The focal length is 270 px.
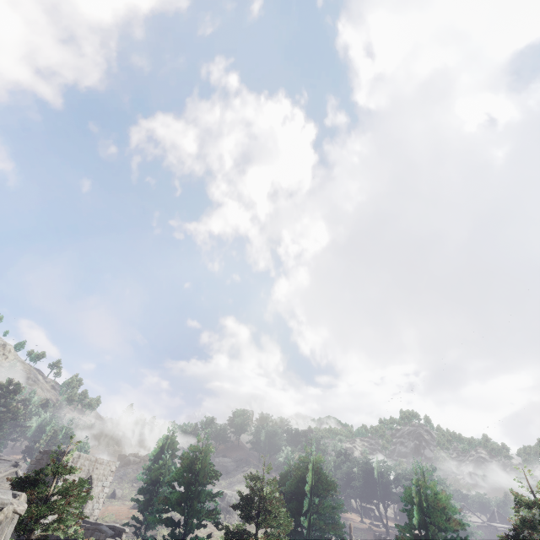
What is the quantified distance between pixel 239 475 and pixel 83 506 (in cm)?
5603

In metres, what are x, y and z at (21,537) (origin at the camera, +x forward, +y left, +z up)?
(20.95, 19.28, -20.79)

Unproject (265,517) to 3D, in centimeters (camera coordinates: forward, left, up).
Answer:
(1680, 29, -1541)

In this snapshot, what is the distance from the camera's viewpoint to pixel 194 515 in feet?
70.0

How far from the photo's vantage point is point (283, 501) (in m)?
18.7

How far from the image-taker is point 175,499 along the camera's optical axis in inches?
872

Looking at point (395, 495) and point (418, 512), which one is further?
point (395, 495)

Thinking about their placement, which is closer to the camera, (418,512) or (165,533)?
(418,512)

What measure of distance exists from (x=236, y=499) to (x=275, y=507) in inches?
1575

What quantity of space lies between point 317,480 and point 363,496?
156ft

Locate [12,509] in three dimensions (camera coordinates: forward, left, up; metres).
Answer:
(8.75, 8.35, -7.75)

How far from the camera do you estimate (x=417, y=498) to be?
20641mm

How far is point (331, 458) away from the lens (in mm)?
77750

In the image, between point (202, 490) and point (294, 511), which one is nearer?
point (202, 490)

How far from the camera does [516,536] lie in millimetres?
14164

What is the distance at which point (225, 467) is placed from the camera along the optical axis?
261ft

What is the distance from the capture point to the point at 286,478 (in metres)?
30.8

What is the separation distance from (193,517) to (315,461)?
12.0m

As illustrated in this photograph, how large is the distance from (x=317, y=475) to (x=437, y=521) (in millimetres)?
9999

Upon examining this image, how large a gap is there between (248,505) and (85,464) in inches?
710

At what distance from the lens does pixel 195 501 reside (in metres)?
22.2

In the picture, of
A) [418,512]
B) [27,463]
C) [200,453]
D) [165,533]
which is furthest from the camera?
[27,463]

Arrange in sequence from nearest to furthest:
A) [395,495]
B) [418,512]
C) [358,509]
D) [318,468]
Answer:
[418,512] → [318,468] → [395,495] → [358,509]
